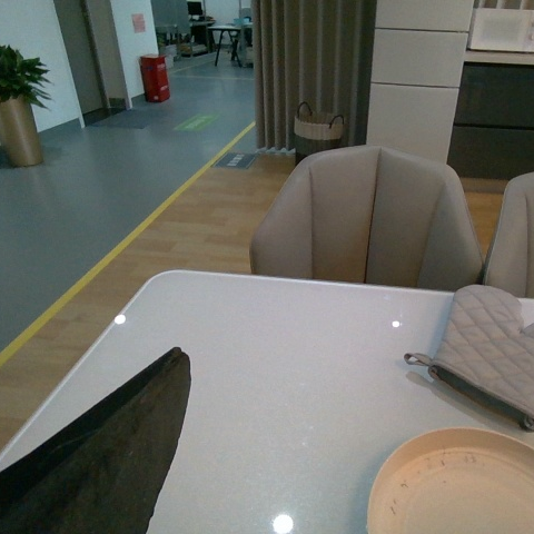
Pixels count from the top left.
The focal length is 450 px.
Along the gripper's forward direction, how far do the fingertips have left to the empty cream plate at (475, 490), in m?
It's 0.192 m.
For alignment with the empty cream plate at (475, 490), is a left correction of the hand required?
no
